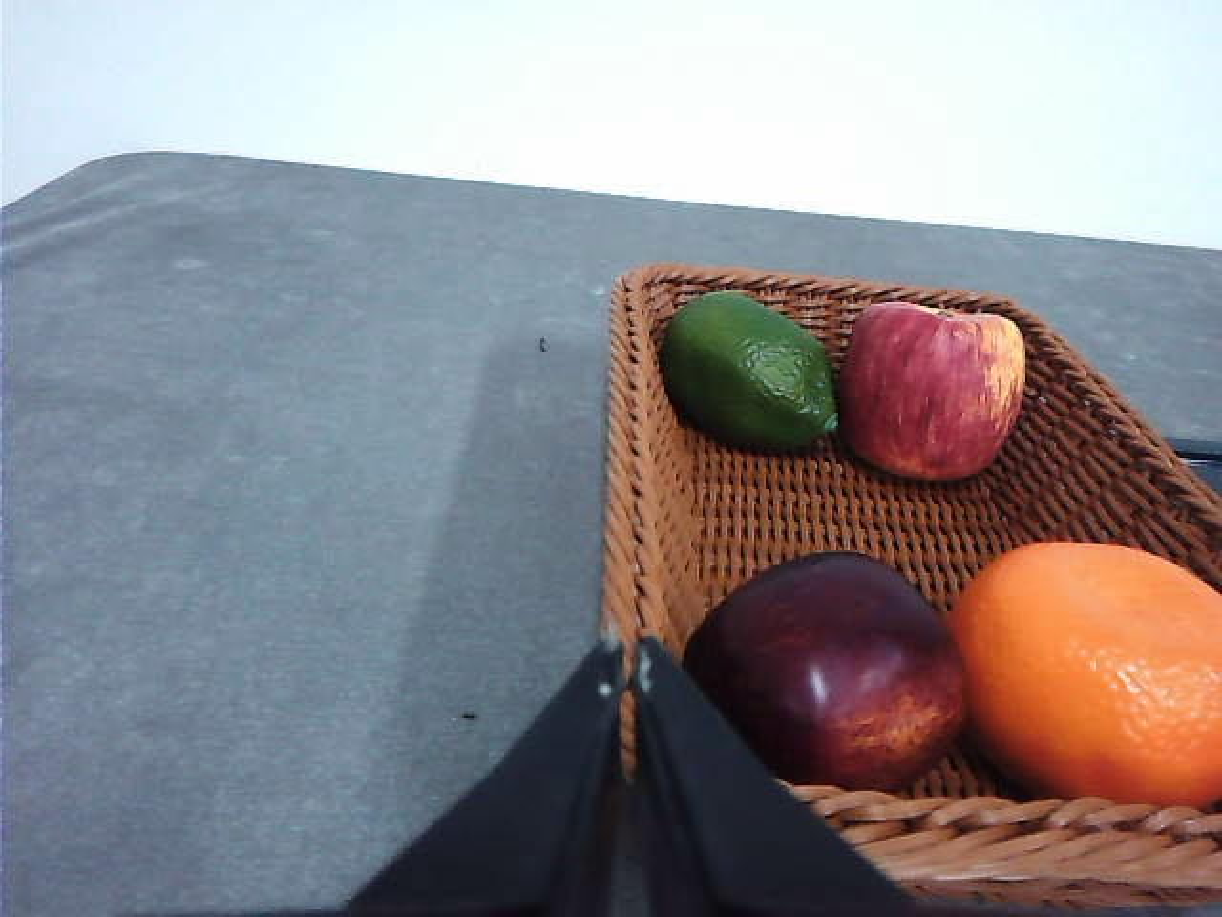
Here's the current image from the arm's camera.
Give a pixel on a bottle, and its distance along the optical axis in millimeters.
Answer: not in frame
